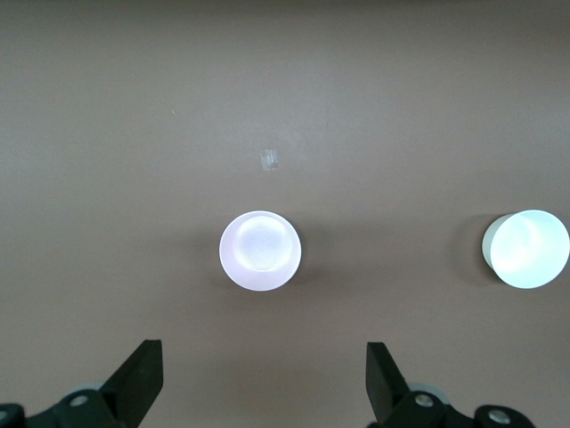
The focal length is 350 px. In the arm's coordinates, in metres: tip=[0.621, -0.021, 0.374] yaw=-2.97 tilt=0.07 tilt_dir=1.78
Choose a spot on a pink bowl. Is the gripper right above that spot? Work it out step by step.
Pink bowl: at (260, 251)
Where the gripper would land: (280, 221)
Error right in the picture: about -0.033 m
Error up in the picture: about -0.048 m
Picture right, in the arm's axes = (cos(yaw), sin(yaw)) = (cos(-2.97), sin(-2.97)) = (-0.985, -0.171)
Picture up, in the arm's axes = (-sin(yaw), cos(yaw)) = (0.171, -0.985)
Move = error right * picture right + error up * picture up = -0.033 * (-0.985, -0.171) + (-0.048) * (0.171, -0.985) = (0.024, 0.053) m
Goal = tip + move = (0.621, -0.021) + (0.024, 0.053) = (0.645, 0.032) m
Length of the move = sqrt(0.024^2 + 0.053^2) = 0.058 m
Lined up (within 0.02 m)? 0.058 >= 0.02, so no
